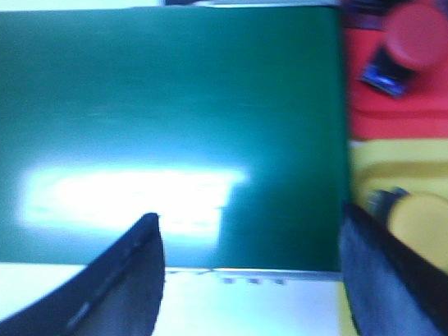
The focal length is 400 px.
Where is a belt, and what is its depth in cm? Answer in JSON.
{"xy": [153, 106], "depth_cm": 23.4}
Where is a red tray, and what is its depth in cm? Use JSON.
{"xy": [447, 106], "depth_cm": 29.8}
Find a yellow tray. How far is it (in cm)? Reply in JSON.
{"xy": [381, 164], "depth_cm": 27.0}
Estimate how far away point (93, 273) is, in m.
0.082
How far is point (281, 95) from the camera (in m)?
0.232
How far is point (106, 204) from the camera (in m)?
0.226
